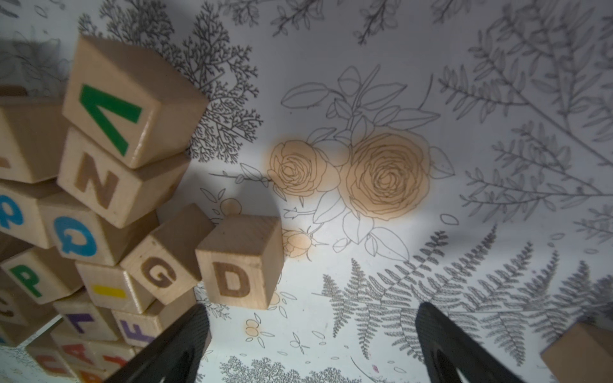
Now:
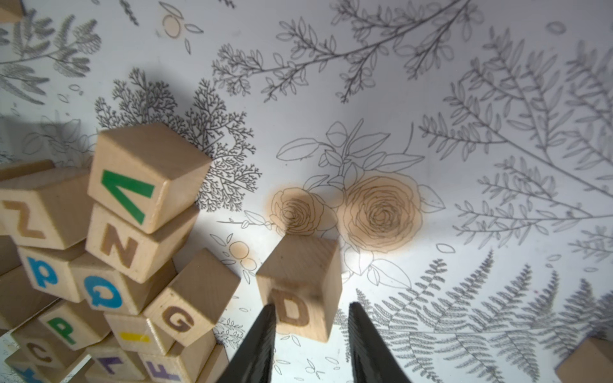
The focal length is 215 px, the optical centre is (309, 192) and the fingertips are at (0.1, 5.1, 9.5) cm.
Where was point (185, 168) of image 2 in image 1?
[179, 97]
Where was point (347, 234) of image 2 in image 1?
[348, 197]
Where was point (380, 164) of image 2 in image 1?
[392, 120]
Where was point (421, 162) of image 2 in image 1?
[435, 121]
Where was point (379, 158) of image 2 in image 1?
[392, 112]
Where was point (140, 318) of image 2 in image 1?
[116, 270]
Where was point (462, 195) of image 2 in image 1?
[474, 161]
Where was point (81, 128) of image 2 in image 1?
[60, 51]
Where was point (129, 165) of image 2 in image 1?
[114, 80]
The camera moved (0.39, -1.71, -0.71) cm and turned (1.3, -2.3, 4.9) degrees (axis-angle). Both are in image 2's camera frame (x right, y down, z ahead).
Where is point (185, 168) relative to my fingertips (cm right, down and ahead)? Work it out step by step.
Same point in image 1: (179, 97)
Lens distortion: small
With the camera's turn undone = (179, 97) rotated by (-1.3, 2.3, -4.9) degrees = (184, 116)
Disparity in y = 116 − 168 = -52 px
Pixels from centre = 116 − 192 = -76 px
Depth = (focal length × move down − pixels from centre × move ahead) ÷ disparity = (215 × (-1.71) − (-76) × (-0.71)) ÷ (-52) = (-367.65 − 53.96) ÷ (-52) = -421.61 ÷ (-52) = 8.1 cm
Right of the camera = (x − centre x) × depth ÷ focal length = (185 − 309) × 8.1 ÷ 215 = -4.7 cm
Down from the camera = (y − centre y) × depth ÷ focal length = (168 − 192) × 8.1 ÷ 215 = -0.9 cm
Offset = (right, down, depth) − fingertips = (-4.7, -0.9, 8.1) − (0.1, 5.1, 9.5) = (-4.8, -6.0, -1.4) cm
Is that point where the fingertips would close? no
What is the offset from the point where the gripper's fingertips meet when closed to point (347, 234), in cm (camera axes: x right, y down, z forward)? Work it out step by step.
Same point in image 1: (348, 197)
Lens distortion: small
With the camera's turn undone = (348, 197) rotated by (-1.3, 2.3, -4.9) degrees = (357, 198)
Disparity in y = 198 − 234 = -36 px
Pixels from centre = 198 − 192 = 6 px
Depth = (focal length × move down − pixels from centre × move ahead) ÷ disparity = (215 × (-1.71) − 6 × (-0.71)) ÷ (-36) = (-367.65 − (-4.26)) ÷ (-36) = -363.39 ÷ (-36) = 10.1 cm
Right of the camera ≈ 1.8 cm
Down from the camera ≈ 1.8 cm
Offset = (right, down, depth) − fingertips = (1.8, 1.8, 10.1) − (0.1, 5.1, 9.5) = (1.7, -3.3, 0.6) cm
Is that point where the fingertips would close? no
